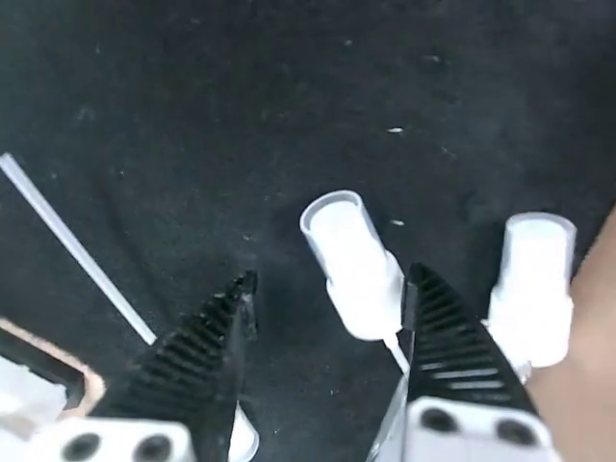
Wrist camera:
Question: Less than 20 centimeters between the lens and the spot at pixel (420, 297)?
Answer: yep

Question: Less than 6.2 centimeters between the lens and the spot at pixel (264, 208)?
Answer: nope

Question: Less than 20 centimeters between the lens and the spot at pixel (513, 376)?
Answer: yep

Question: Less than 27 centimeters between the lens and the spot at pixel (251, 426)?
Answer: yep

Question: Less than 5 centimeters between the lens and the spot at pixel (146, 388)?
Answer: nope

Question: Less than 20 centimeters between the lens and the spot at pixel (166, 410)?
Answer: yep

